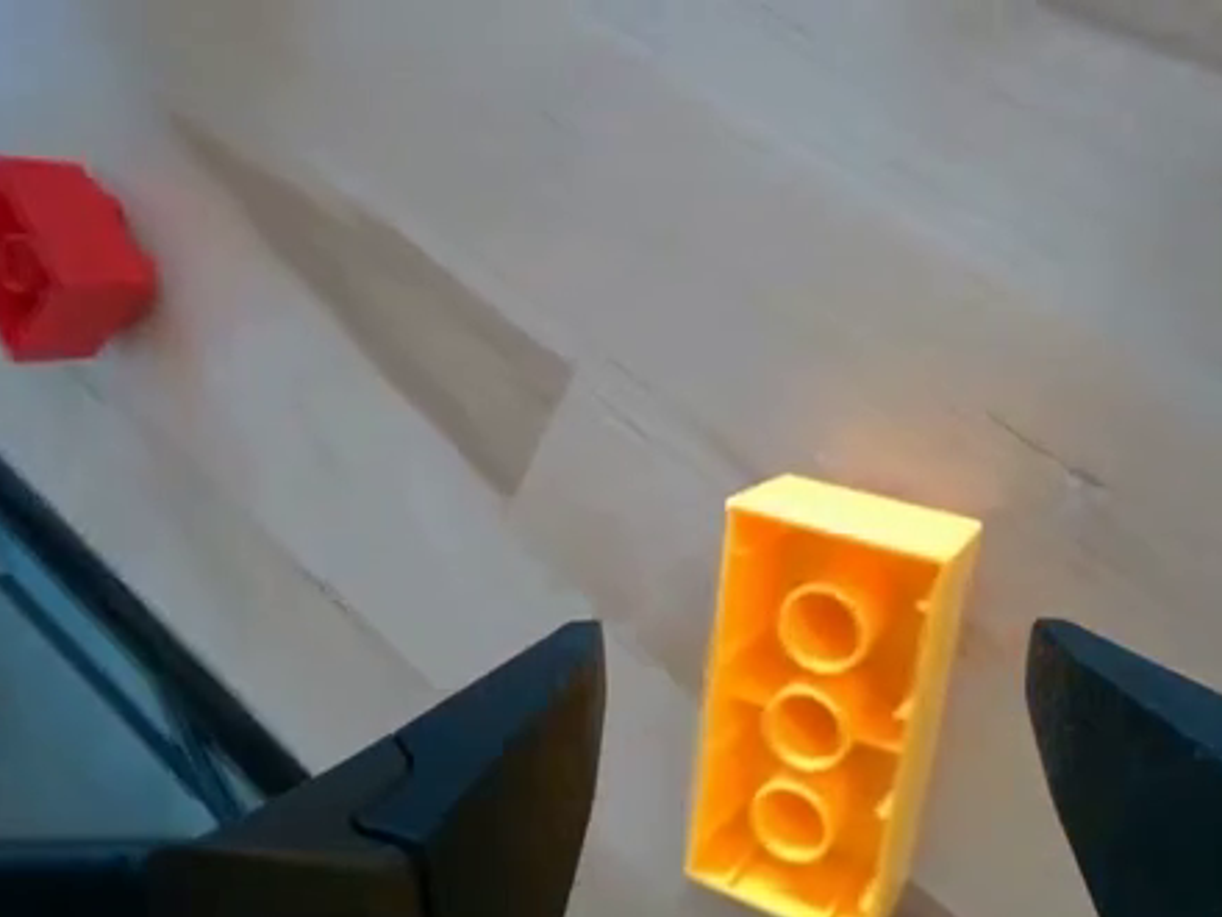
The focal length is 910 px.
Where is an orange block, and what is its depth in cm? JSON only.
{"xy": [845, 568], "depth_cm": 12.3}
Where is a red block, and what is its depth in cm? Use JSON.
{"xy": [62, 273], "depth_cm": 18.8}
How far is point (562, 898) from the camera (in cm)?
8.8
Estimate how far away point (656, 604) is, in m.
0.16
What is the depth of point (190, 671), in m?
0.24
